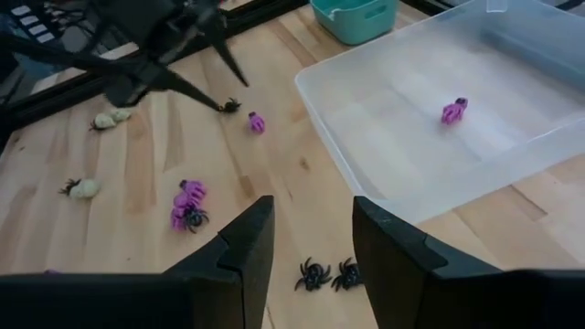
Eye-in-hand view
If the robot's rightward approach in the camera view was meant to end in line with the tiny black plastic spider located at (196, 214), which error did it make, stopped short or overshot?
overshot
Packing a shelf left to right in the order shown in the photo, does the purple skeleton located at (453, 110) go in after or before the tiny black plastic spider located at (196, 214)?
after
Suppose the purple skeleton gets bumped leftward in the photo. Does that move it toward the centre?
yes
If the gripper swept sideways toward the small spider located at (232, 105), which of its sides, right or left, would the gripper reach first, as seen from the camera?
right
